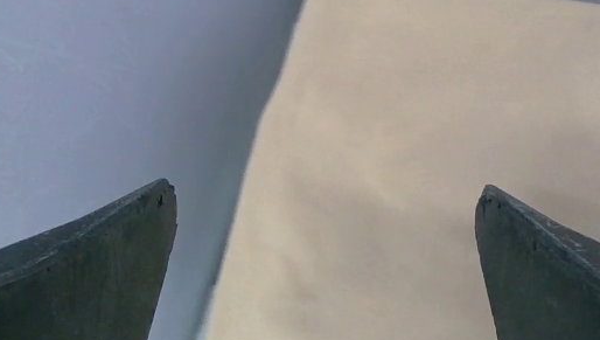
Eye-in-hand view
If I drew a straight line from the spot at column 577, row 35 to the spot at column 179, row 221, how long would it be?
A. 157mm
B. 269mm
B
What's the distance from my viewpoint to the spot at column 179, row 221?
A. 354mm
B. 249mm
A
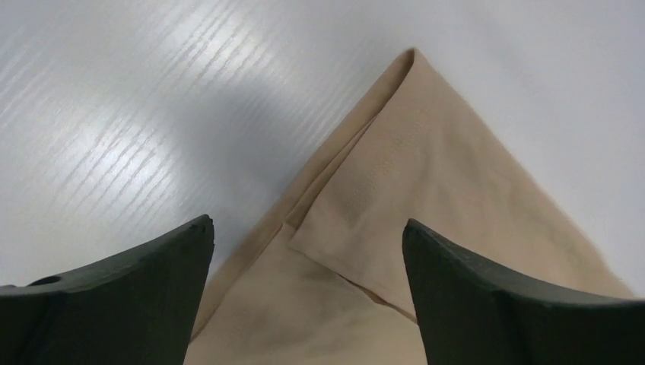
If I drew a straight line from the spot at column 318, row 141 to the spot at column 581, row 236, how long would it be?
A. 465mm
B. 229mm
B
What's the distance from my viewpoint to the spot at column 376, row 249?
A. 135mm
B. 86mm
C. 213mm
C
